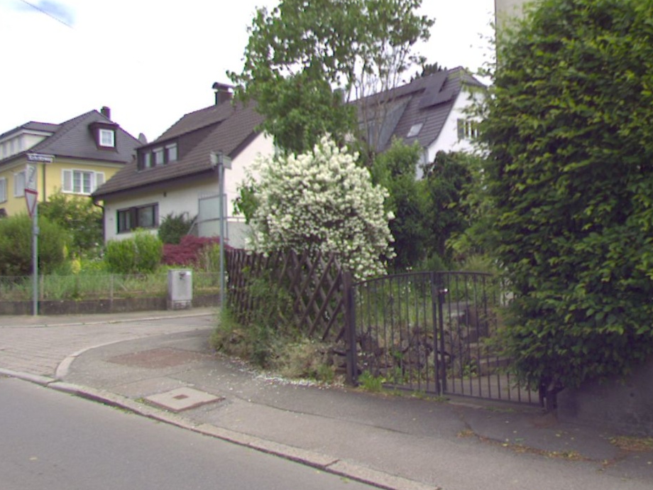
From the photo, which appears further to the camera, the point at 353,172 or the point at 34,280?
the point at 34,280

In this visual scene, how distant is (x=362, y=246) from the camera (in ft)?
27.8

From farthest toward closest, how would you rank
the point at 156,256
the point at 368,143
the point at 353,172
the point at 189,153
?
the point at 189,153 → the point at 156,256 → the point at 368,143 → the point at 353,172

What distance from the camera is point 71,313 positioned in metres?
19.4

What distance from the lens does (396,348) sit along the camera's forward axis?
8461 millimetres

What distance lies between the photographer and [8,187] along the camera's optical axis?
1815 inches

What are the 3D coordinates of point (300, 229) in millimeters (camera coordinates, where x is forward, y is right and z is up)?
(8581, -281, 179)

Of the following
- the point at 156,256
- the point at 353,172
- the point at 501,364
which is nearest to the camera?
the point at 353,172

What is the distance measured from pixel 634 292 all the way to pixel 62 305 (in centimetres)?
1739

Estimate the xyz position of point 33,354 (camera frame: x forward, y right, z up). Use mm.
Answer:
(13317, -5081, -1858)

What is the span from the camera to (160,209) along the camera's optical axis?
32955 mm

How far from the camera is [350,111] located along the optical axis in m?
12.5

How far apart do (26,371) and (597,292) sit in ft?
29.5

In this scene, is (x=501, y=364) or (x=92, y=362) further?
(x=92, y=362)

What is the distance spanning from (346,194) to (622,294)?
4190 millimetres

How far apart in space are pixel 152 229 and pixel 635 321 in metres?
31.4

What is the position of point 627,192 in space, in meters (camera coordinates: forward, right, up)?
(4.90, 2.19, 0.38)

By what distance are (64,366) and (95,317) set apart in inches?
339

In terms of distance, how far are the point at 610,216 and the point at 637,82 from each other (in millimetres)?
942

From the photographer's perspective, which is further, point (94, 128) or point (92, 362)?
point (94, 128)

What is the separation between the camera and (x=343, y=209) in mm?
8303

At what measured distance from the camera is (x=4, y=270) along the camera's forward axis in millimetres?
20082

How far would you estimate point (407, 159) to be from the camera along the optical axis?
1429 centimetres
